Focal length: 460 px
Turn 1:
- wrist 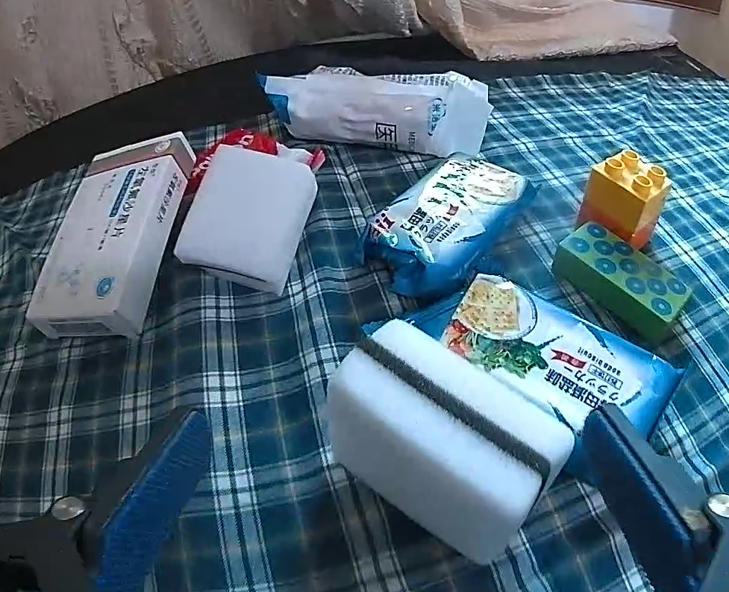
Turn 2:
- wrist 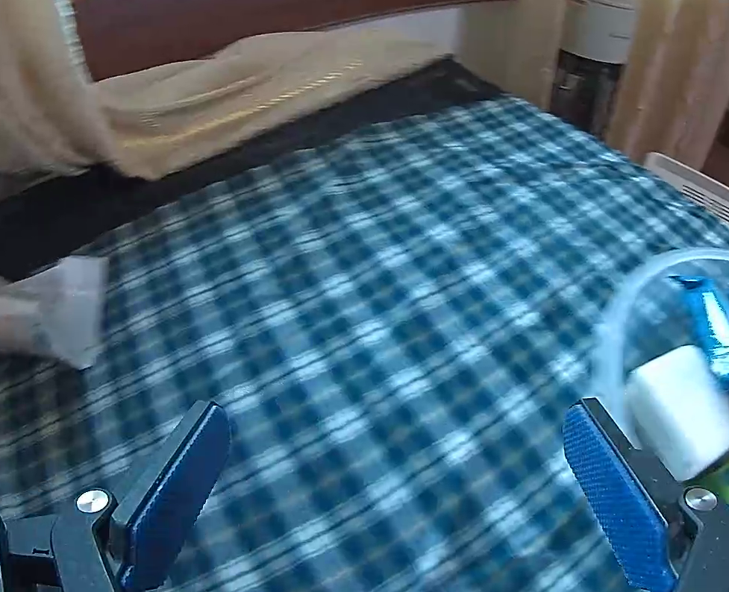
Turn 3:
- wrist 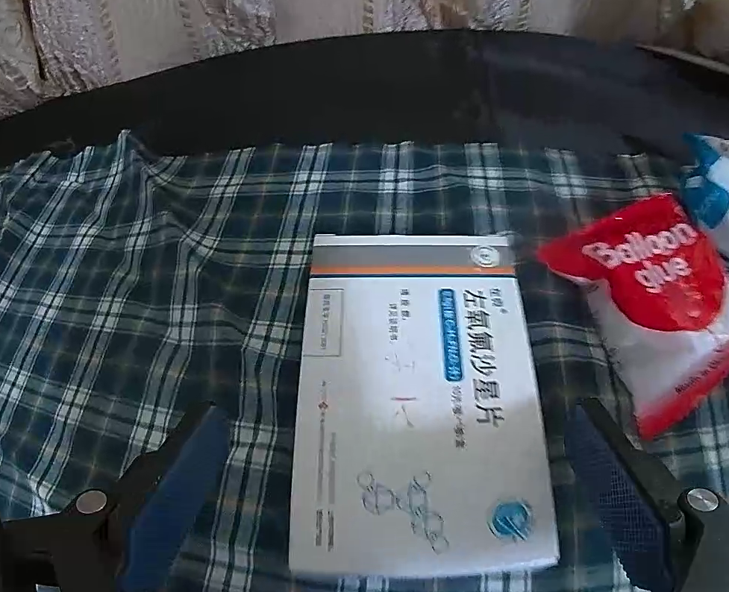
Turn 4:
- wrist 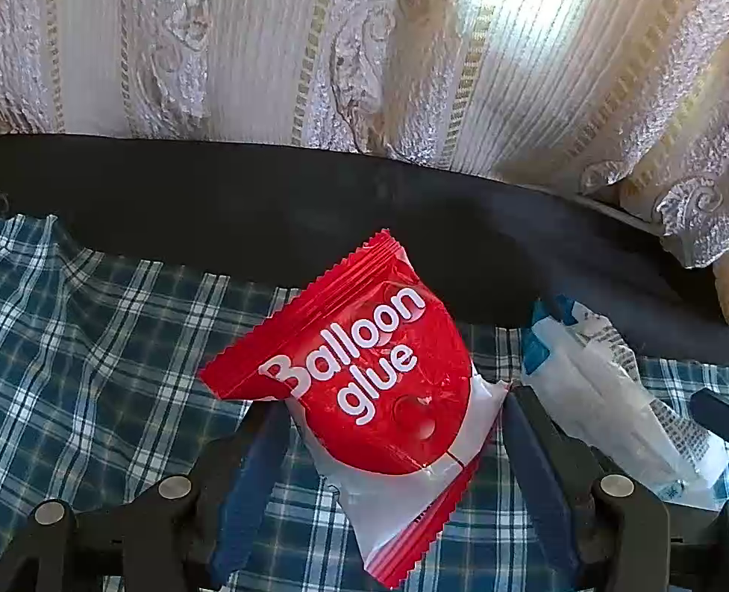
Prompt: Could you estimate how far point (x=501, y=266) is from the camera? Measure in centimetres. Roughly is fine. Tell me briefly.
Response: Point (x=501, y=266) appears at a camera distance of 26 cm.

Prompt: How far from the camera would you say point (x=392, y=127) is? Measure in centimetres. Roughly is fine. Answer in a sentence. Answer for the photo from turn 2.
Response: Seen from the camera, point (x=392, y=127) lies at a depth of 38 cm.

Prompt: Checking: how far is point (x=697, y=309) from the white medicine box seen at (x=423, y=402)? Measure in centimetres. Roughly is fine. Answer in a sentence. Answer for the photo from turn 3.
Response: Taking depth into account, point (x=697, y=309) and the white medicine box seen at (x=423, y=402) are 9 cm apart.

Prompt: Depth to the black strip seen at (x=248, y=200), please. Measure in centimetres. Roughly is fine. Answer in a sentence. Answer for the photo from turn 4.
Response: The black strip seen at (x=248, y=200) appears at a camera distance of 26 cm.

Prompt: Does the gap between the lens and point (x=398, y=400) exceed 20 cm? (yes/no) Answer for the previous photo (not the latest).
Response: No

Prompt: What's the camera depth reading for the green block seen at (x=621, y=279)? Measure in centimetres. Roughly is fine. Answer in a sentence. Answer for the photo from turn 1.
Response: Looking through the camera, the green block seen at (x=621, y=279) is about 17 cm away.

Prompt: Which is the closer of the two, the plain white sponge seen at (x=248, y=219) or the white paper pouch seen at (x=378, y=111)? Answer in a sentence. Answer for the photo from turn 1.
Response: From the camera's viewpoint, the closer of the plain white sponge seen at (x=248, y=219) and the white paper pouch seen at (x=378, y=111) is the plain white sponge.

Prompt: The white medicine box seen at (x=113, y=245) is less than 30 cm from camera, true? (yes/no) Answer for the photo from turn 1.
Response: Yes

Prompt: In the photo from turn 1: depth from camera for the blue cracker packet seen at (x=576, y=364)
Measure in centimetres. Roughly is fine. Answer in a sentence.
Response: The range from the camera to the blue cracker packet seen at (x=576, y=364) is 14 cm.

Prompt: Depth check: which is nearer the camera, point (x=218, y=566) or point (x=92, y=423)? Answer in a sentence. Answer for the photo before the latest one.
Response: Of point (x=218, y=566) and point (x=92, y=423), the one in front from the camera's view is point (x=218, y=566).

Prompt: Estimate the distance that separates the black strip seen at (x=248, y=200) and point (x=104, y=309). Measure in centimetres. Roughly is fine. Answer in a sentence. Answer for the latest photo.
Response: The distance of the black strip seen at (x=248, y=200) from point (x=104, y=309) is about 10 cm.

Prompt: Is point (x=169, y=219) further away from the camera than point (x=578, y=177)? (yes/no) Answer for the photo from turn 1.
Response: No

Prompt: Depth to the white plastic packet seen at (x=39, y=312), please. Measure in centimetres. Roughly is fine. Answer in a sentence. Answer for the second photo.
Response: In camera coordinates, the white plastic packet seen at (x=39, y=312) has a depth of 22 cm.

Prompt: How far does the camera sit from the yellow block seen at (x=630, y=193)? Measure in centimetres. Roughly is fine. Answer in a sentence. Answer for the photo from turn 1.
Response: Along the camera's viewing axis, the yellow block seen at (x=630, y=193) is 17 cm out.

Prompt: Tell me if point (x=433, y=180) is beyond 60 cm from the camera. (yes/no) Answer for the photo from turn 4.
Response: No

